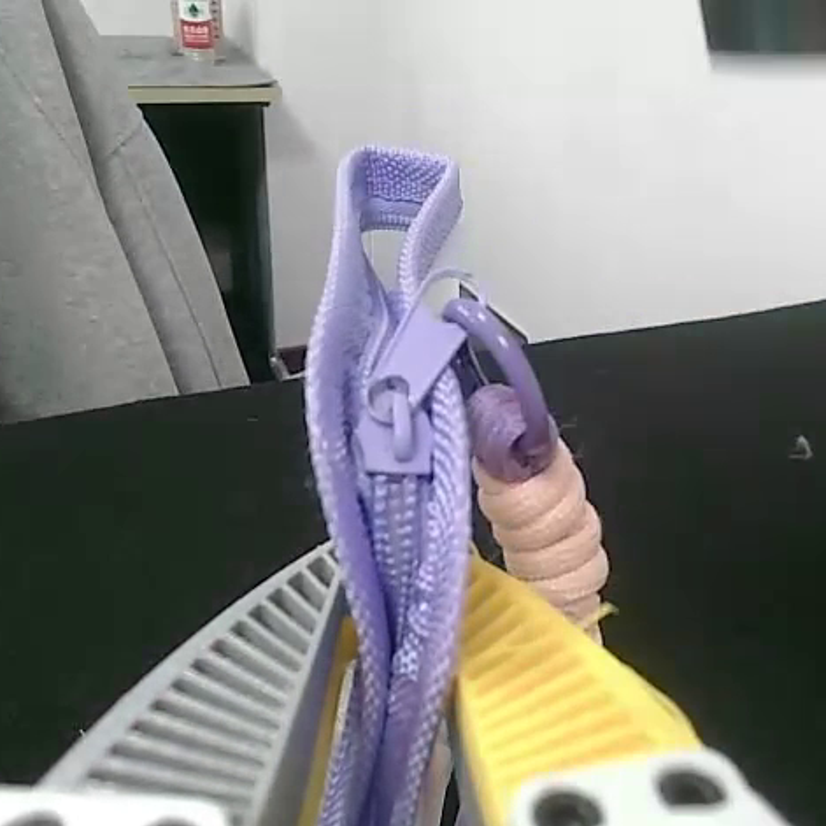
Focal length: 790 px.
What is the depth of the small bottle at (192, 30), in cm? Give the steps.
Actual size ≈ 8.9 cm
Opposite edges: (174, 30), (221, 30)
Size in pixels = 221 − 174 = 47 px
Depth = focal length × actual size ÷ size in pixels = 790 × 8.9 ÷ 47 = 149.6 cm
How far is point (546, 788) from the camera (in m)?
0.07
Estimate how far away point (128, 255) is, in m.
0.49
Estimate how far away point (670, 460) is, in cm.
45.2
